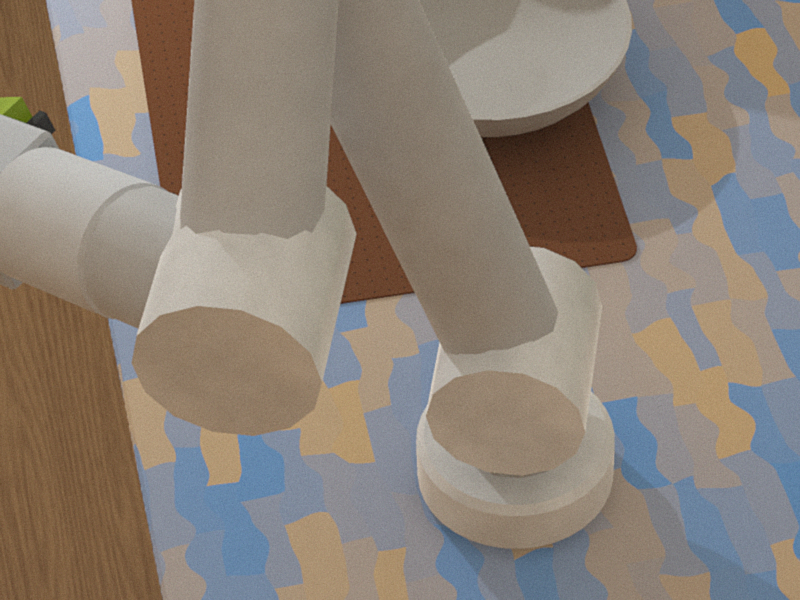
| point x=66, y=138 distance from point x=394, y=138 (feet) | 5.6 |
| the bowl located at x=529, y=56 camera depth (feet) | 5.1 |
| point x=66, y=138 compared to point x=715, y=312, nearer | point x=715, y=312 |
| depth reading for point x=52, y=130 (feet) | 3.9 |
| point x=394, y=138 depth (from camera) (feet) | 3.7 |
| camera range to point x=207, y=222 (feet) | 3.4 |
| point x=59, y=18 depth (feet) | 5.2 |
